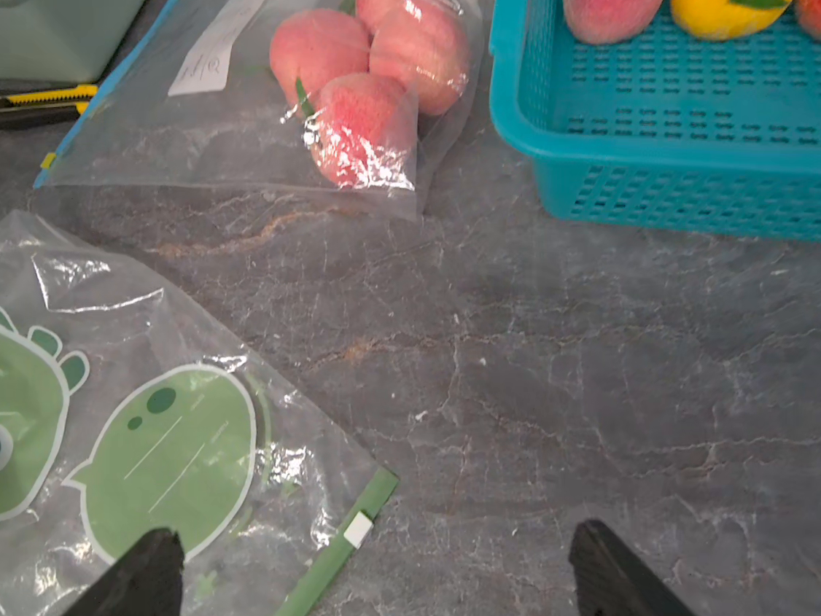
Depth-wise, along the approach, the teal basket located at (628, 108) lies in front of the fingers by 304 mm.
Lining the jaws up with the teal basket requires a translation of 179 mm to the right and 40 mm up.
